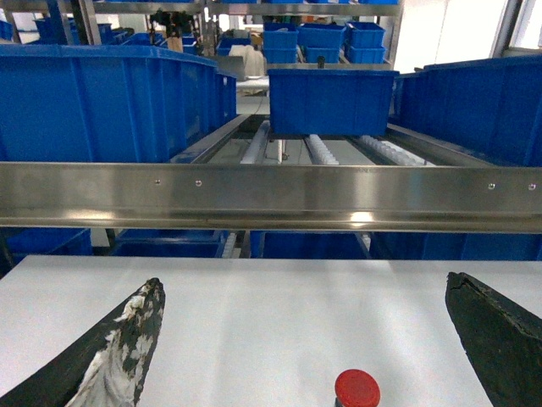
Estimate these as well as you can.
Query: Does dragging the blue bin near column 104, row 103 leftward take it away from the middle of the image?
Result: yes
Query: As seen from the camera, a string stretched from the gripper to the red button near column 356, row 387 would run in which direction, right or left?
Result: right
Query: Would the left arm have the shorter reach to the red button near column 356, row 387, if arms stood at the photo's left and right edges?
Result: no
